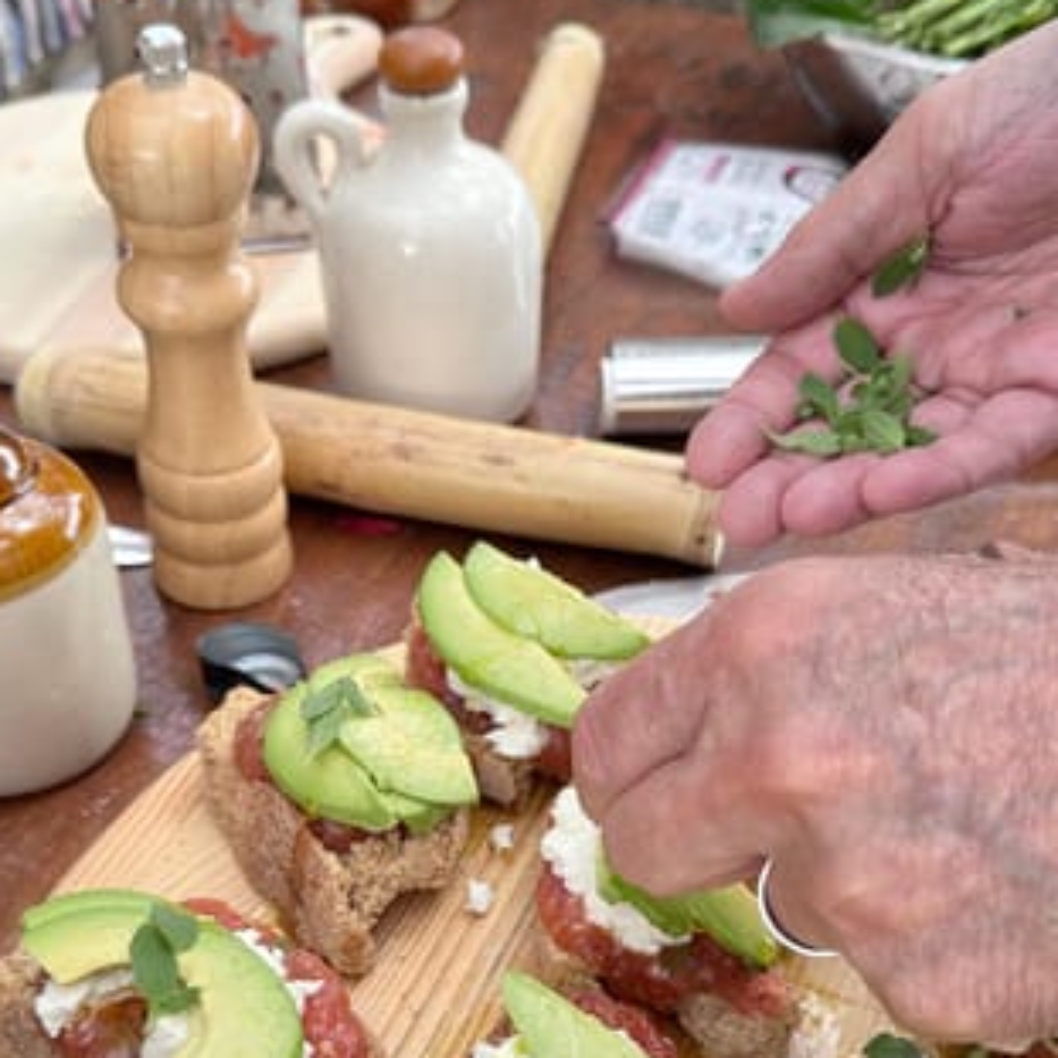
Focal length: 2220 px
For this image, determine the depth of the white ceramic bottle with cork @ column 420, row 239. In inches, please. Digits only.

34.9

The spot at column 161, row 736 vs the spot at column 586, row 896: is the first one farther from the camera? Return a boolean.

True

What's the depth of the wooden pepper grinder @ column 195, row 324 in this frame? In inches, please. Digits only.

31.2

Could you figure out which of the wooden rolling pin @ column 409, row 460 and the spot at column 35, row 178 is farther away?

spot at column 35, row 178

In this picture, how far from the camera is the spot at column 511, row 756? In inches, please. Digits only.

29.7

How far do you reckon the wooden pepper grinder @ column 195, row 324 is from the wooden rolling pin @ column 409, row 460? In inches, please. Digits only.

4.8

